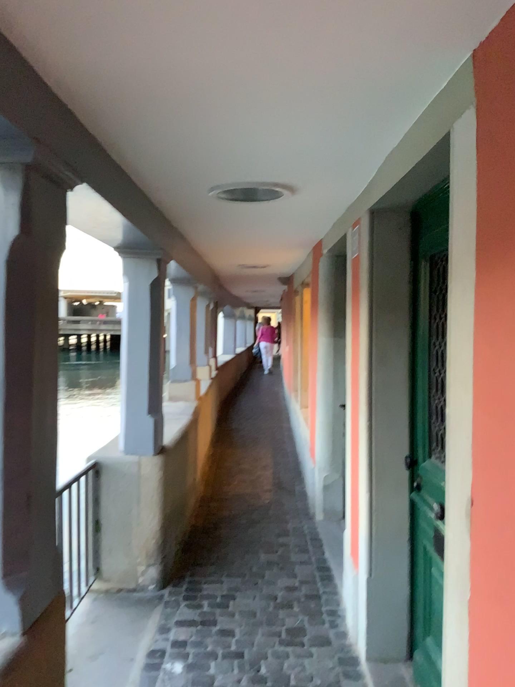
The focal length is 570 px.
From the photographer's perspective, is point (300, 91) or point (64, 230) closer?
point (300, 91)

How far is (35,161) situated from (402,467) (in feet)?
6.00

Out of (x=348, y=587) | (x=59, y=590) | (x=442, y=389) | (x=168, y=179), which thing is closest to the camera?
(x=59, y=590)

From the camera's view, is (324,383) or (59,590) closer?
(59,590)

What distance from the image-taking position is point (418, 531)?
2314 millimetres

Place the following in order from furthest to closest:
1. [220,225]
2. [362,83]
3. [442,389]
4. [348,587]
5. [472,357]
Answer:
[220,225] > [348,587] > [442,389] > [362,83] > [472,357]

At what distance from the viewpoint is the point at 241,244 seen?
448cm

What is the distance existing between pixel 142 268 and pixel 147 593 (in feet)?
5.79

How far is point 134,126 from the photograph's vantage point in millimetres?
1668

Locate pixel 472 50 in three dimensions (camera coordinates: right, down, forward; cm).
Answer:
(46, -61, 123)

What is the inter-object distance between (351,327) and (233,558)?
172 cm

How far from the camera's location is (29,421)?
1.39 meters

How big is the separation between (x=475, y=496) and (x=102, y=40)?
1146mm

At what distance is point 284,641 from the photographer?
2609 millimetres

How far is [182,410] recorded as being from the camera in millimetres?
4363

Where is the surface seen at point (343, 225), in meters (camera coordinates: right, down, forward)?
(0.52, -0.67, 3.46)

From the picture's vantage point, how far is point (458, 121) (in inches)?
53.4

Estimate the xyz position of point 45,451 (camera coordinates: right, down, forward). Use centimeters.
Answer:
(-52, 28, 142)

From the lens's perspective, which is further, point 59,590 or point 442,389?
point 442,389

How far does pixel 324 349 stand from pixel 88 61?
10.7 ft

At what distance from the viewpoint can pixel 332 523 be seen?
4039mm

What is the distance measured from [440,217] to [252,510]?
2.78 metres

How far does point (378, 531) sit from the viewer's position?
2.44 metres
